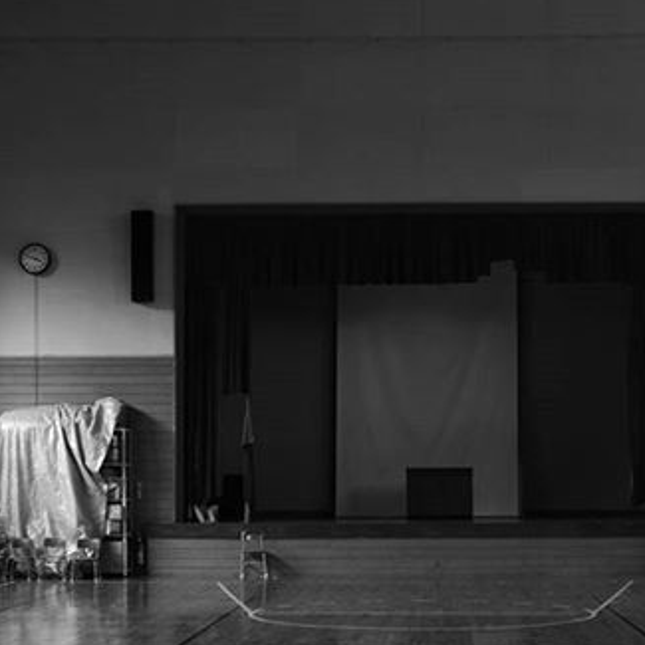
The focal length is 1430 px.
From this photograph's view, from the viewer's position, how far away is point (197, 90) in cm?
1603

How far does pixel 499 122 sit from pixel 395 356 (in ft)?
14.3

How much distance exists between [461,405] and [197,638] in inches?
376

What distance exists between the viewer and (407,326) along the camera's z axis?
19.1 metres

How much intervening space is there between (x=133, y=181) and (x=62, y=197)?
80cm

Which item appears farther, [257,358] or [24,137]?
[257,358]

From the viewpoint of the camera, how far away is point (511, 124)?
15.7 meters

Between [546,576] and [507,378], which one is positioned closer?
[546,576]

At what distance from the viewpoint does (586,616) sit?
10.9m

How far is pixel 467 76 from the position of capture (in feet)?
51.8

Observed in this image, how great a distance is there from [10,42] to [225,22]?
2376mm

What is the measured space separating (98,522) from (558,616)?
5856 millimetres

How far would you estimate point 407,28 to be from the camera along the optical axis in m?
15.9

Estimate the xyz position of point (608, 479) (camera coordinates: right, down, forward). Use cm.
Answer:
(404, 222, 1996)

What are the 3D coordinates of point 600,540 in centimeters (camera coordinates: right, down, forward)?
(294, 231, 1492)

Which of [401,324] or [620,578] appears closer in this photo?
[620,578]

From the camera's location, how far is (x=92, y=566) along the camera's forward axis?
1509 cm

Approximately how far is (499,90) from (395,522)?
488 cm

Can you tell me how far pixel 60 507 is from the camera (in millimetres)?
15053

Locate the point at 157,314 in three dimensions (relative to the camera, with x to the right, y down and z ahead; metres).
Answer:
(-1.79, -0.08, 15.80)

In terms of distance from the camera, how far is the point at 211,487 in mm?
16479
